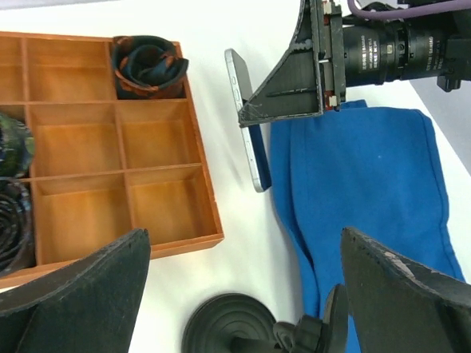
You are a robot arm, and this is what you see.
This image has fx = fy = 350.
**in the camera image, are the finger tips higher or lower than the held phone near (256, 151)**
lower

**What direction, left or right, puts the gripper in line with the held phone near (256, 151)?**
right

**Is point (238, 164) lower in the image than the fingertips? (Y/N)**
N

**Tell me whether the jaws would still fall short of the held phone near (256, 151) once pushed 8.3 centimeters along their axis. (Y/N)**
Y

